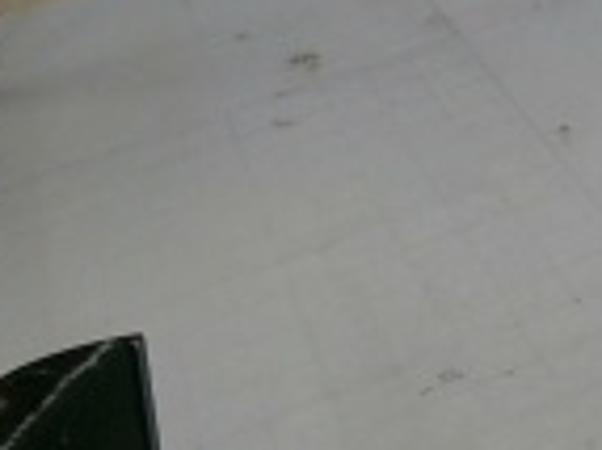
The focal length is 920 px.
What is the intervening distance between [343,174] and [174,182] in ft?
0.26

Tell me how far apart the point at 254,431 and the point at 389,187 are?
0.13 meters

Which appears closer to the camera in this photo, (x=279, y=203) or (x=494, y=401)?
(x=494, y=401)

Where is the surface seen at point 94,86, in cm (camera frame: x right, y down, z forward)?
(-10.5, -7.2, 53.1)

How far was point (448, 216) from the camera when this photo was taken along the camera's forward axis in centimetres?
37.5

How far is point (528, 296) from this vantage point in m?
0.33

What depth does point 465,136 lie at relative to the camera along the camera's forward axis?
0.41 meters

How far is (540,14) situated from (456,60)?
0.185ft

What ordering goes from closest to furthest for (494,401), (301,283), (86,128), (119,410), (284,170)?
(119,410)
(494,401)
(301,283)
(284,170)
(86,128)

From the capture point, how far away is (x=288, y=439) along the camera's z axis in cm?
30.9

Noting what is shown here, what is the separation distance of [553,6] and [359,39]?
10.4 cm

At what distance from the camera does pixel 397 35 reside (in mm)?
497

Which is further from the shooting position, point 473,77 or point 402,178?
point 473,77

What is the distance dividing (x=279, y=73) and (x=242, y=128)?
0.05m

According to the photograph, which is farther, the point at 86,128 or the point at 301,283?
the point at 86,128

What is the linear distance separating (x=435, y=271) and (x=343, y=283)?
0.120 feet

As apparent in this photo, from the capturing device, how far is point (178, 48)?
0.54m

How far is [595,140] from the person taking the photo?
38.8 centimetres

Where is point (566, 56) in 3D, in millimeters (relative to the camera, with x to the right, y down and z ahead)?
(129, -83, 443)

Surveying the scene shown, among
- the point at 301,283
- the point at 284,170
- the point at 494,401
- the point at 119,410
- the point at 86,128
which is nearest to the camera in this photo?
the point at 119,410

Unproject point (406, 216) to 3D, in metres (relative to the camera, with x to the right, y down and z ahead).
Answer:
(0.044, -0.004, 0.382)

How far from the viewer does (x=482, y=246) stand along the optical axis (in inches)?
14.03

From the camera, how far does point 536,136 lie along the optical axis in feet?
1.31
